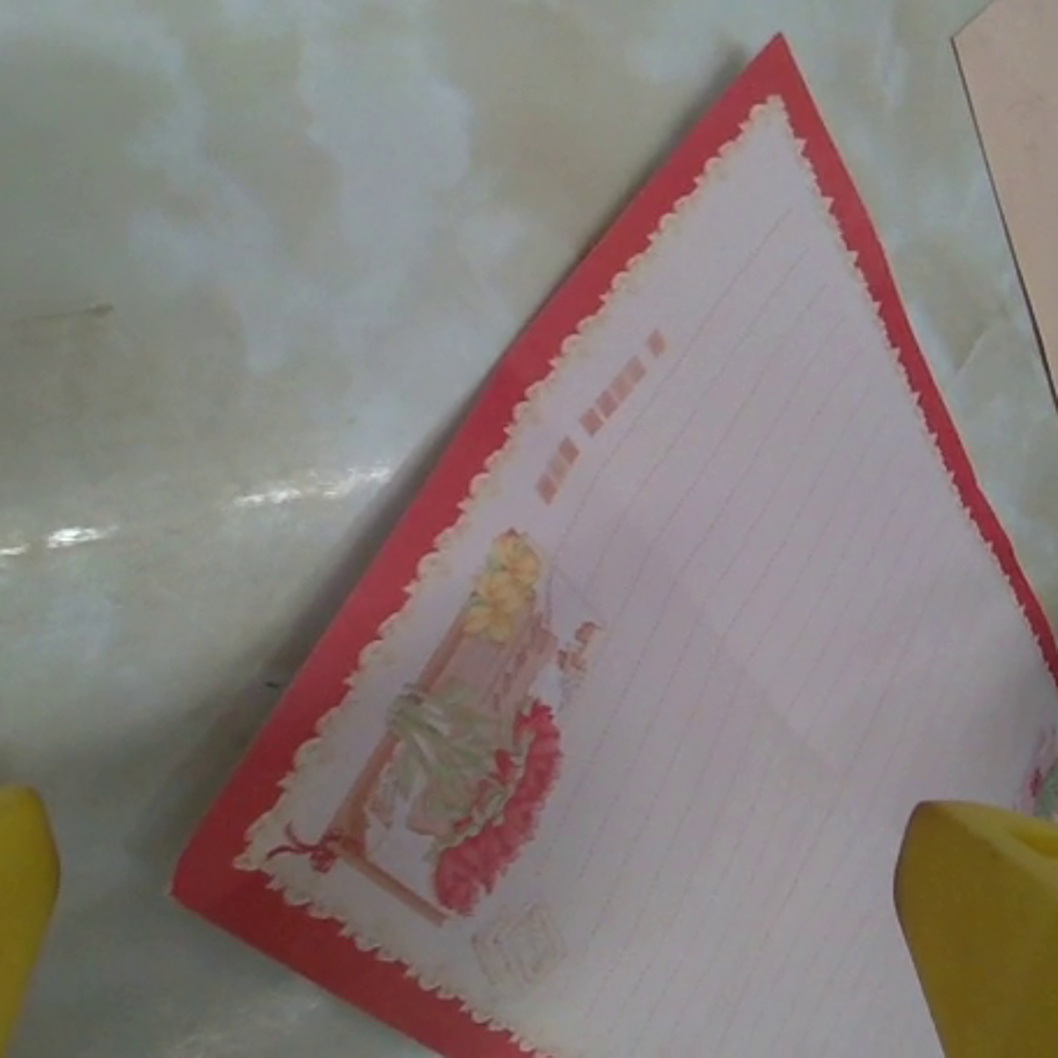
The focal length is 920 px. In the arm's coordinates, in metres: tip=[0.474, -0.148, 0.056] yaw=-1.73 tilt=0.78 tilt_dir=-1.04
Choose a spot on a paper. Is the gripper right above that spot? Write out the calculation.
Paper: pixel (699, 611)
Spot straight below the gripper: (328, 770)
Error right in the picture ≈ 0.080 m
Error up in the picture ≈ 0.016 m
Picture right, in the arm's axes = (cos(yaw), sin(yaw)) = (cos(-1.73), sin(-1.73)) = (-0.159, -0.987)
Picture up, in the arm's axes = (-sin(yaw), cos(yaw)) = (0.987, -0.159)
Move = error right × picture right + error up × picture up = 0.080 × (-0.159, -0.987) + 0.016 × (0.987, -0.159) = (0.003, -0.082) m
New position = tip + move = (0.474, -0.148) + (0.003, -0.082) = (0.477, -0.230) m
Length of the move = √(0.003² + (-0.082)²) = 0.082 m
Lined up (within 0.02 m)? 0.082 ≥ 0.02, so no
